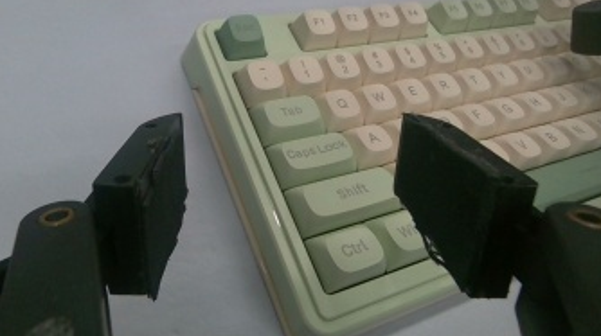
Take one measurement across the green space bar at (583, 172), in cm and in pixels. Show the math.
Actual size ≈ 1.8 cm
Opposite edges: (579, 157), (591, 198)
Apparent size = √((591 − 579)² + (198 − 157)²) = 43 px
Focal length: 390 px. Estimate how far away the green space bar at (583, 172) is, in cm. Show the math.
Depth = focal length × actual size / apparent size = 390 × 1.8 / 43 = 16.3 cm
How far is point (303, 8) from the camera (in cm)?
25.9
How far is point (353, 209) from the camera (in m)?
0.132
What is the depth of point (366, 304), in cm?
12.1
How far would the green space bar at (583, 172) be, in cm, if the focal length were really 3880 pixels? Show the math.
Depth = focal length × actual size / apparent size = 3880 × 1.8 / 43 = 162.4 cm
